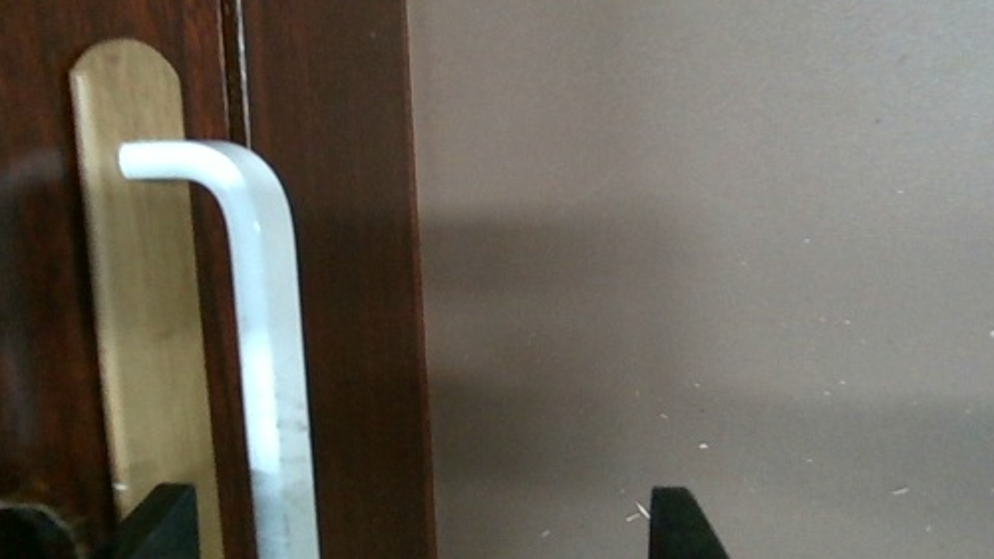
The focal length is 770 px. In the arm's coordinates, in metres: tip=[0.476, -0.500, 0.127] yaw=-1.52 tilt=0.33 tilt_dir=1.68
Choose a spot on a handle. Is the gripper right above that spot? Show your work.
Handle: at (247, 187)
Where the gripper would land: (562, 361)
Gap right in the picture ≈ -0.026 m
Gap up in the picture ≈ 0.073 m
Picture right, in the arm's axes = (cos(yaw), sin(yaw)) = (cos(-1.52), sin(-1.52)) = (0.051, -0.999)
Picture up, in the arm's axes = (-sin(yaw), cos(yaw)) = (0.999, 0.051)
Move = gap right * picture right + gap up * picture up = -0.026 * (0.051, -0.999) + 0.073 * (0.999, 0.051) = (0.072, 0.030) m
New position = tip + move = (0.476, -0.500) + (0.072, 0.030) = (0.548, -0.470) m
Length of the move = sqrt(0.072^2 + 0.030^2) = 0.078 m
Lined up (within 0.02 m)? 0.078 >= 0.02, so no
